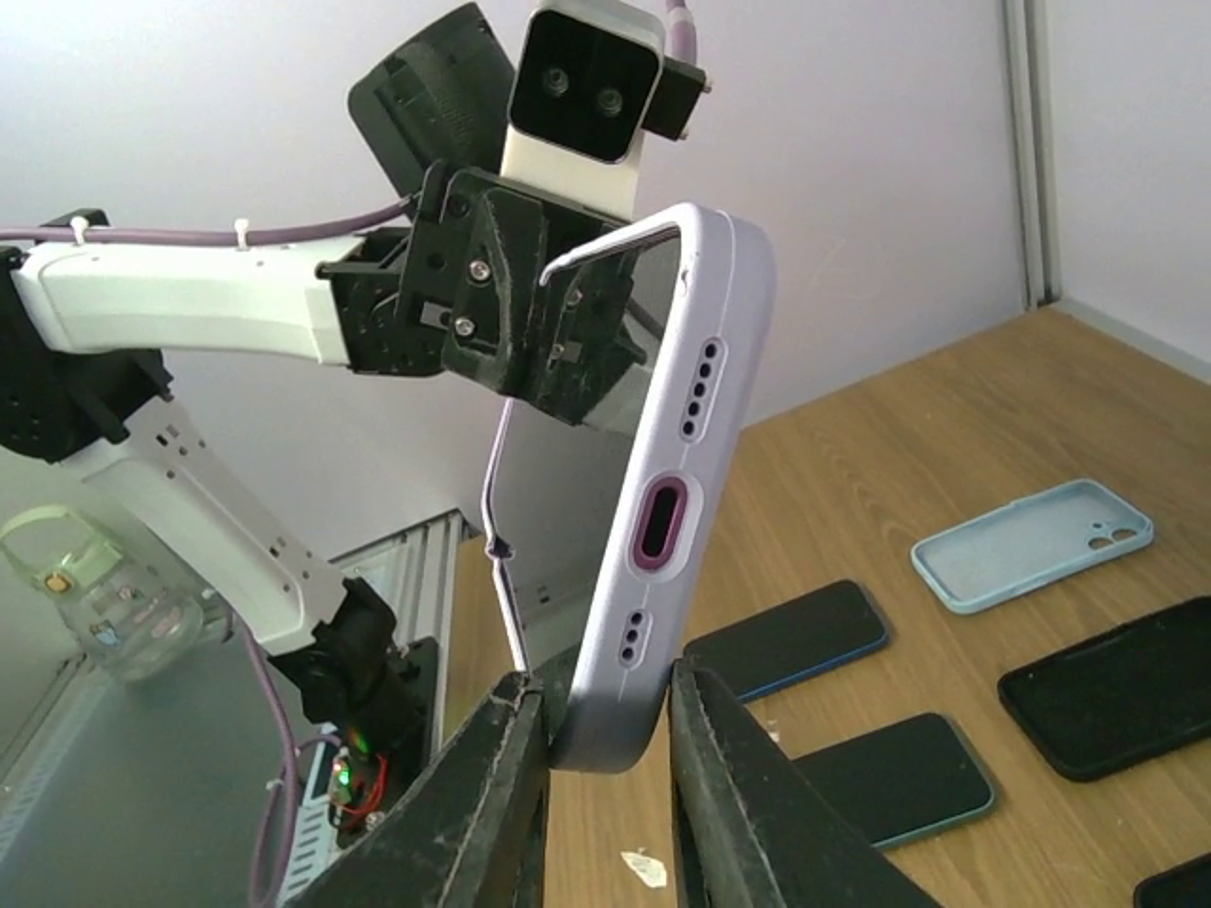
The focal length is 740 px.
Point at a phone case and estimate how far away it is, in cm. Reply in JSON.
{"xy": [1070, 528], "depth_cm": 53.9}
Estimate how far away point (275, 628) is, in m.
0.531
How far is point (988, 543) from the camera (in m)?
0.557
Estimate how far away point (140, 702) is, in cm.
82.7
